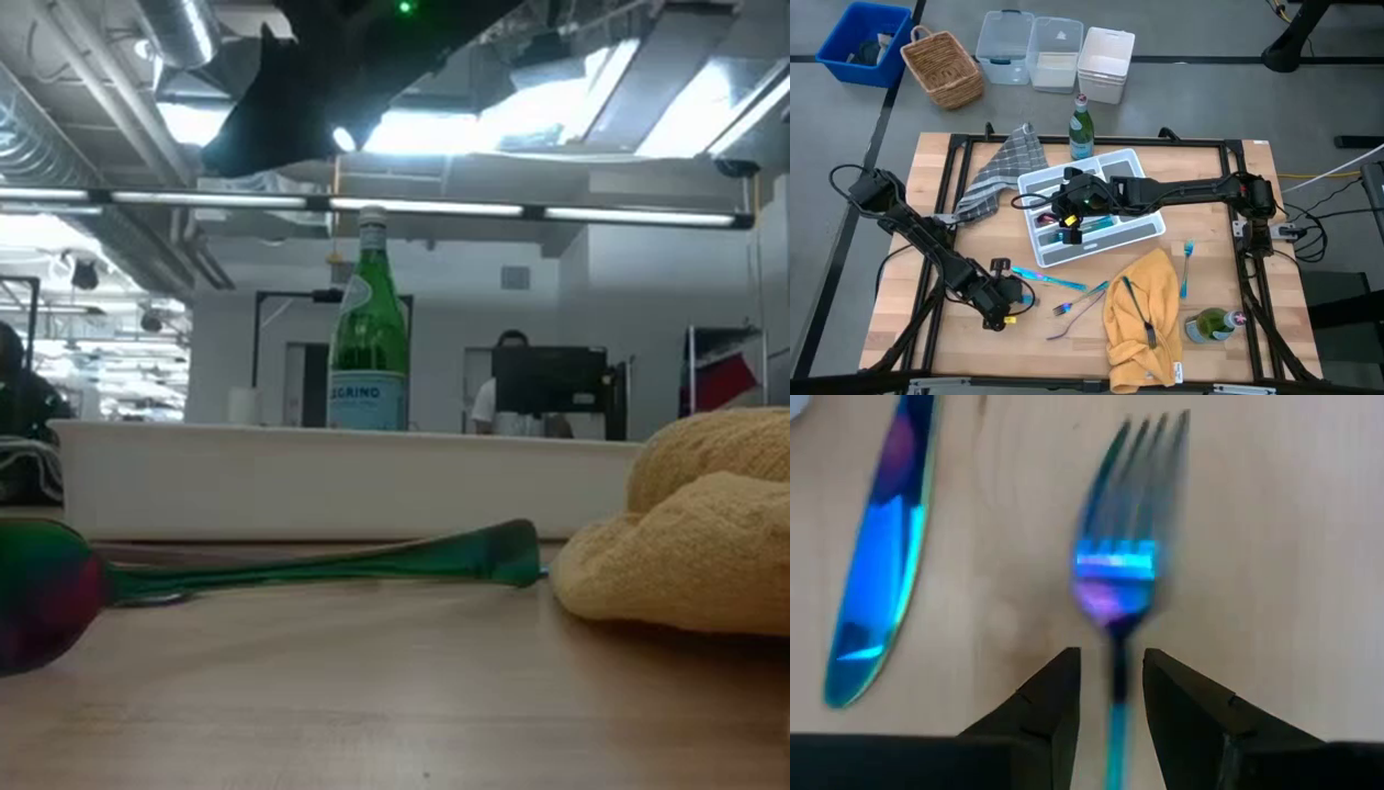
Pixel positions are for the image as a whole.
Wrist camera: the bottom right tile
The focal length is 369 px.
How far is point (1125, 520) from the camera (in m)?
0.120
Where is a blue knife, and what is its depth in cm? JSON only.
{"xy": [883, 565], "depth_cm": 11.8}
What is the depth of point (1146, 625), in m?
0.123
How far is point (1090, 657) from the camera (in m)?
0.124
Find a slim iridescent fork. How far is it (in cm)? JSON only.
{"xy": [1122, 565], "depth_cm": 11.8}
